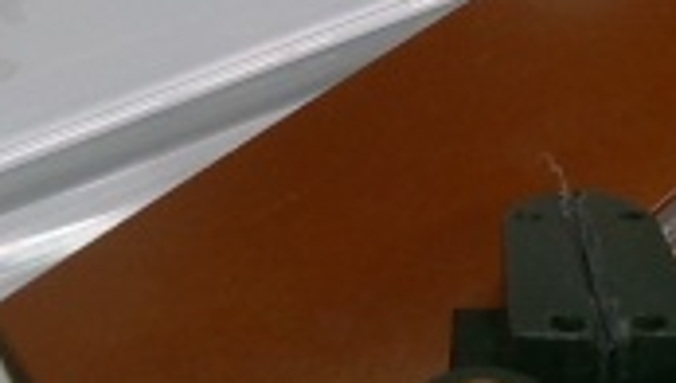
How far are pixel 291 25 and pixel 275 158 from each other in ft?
0.349

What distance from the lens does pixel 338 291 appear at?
0.105 m

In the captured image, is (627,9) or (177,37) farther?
(177,37)

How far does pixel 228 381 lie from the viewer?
0.331 feet

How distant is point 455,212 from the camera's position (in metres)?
0.112

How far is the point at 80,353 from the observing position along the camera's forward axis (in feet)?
0.344

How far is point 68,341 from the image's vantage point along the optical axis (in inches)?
4.17

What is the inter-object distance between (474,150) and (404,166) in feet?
0.034

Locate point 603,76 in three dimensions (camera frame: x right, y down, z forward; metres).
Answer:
(0.042, -0.018, 0.128)

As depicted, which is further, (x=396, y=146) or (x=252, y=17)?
(x=252, y=17)

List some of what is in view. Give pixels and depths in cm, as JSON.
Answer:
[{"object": "brown box", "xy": [513, 158], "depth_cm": 11.9}]

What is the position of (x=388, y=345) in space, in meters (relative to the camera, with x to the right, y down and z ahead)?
(0.006, 0.018, 0.101)

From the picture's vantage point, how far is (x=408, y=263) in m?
0.107

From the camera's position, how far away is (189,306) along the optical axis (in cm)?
10.7

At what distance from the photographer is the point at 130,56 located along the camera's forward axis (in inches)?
8.77

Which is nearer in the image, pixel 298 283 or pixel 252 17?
pixel 298 283

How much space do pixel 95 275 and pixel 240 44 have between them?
0.120 m
